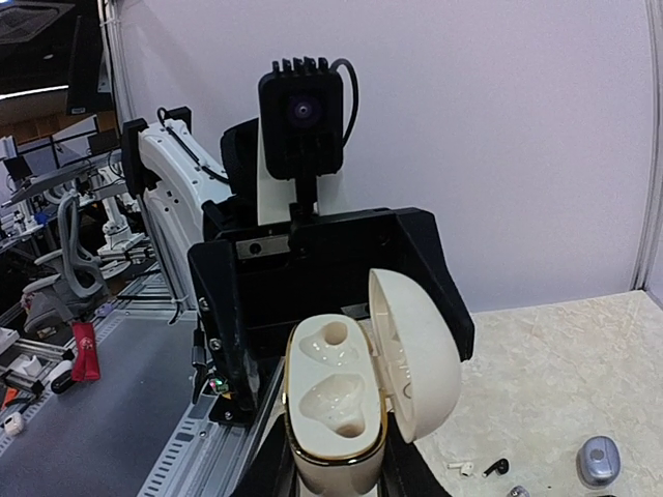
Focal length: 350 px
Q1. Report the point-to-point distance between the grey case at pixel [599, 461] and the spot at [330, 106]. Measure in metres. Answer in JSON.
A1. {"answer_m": 0.427}

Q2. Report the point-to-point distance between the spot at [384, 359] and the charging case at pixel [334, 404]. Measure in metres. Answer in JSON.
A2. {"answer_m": 0.016}

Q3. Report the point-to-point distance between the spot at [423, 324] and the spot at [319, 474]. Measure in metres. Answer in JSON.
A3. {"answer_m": 0.039}

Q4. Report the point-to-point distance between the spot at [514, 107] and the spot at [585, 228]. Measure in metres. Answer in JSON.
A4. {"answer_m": 0.271}

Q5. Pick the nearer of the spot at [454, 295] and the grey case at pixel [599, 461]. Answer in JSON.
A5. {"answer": "spot at [454, 295]"}

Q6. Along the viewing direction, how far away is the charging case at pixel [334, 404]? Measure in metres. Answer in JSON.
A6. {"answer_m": 0.072}

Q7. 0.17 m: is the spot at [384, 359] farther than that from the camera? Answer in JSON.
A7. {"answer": false}

